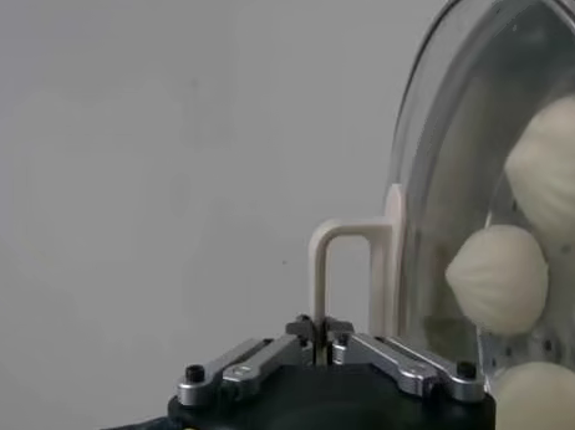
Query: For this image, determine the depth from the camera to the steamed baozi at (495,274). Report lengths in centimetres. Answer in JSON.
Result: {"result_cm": 26.7}
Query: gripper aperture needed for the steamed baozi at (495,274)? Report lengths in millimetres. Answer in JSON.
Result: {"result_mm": 63}
